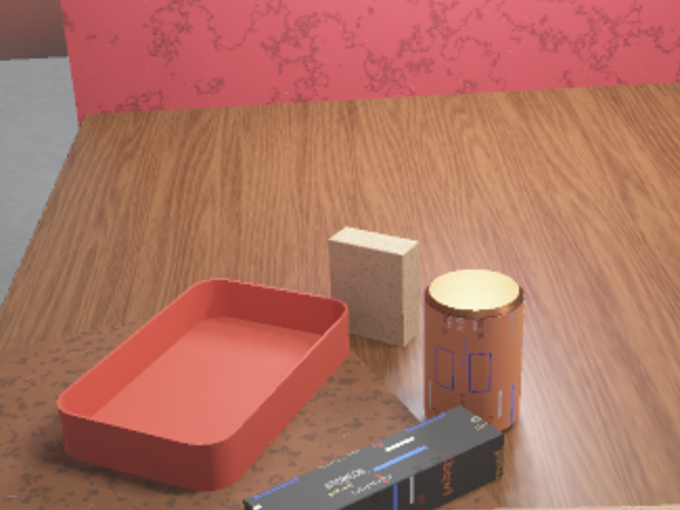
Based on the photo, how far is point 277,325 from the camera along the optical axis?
3.556ft

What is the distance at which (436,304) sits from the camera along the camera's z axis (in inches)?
34.93

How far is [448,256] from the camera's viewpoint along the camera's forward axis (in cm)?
121.1

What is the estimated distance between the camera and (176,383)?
3.285 ft

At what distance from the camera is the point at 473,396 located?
0.90 meters

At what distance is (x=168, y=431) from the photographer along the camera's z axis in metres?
0.94

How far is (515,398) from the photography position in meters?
0.92
